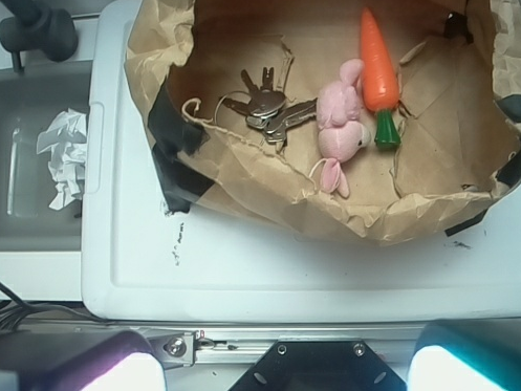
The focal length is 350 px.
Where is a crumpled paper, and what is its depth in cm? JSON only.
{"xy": [65, 157], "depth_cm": 32.4}
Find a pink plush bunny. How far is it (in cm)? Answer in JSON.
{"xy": [340, 121], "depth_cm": 26.3}
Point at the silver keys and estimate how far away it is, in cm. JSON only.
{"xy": [264, 104], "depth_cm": 29.4}
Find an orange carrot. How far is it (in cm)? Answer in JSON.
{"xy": [376, 62], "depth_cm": 28.3}
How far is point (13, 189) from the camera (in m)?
0.336
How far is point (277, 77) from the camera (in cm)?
30.4
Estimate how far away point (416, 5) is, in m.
0.289
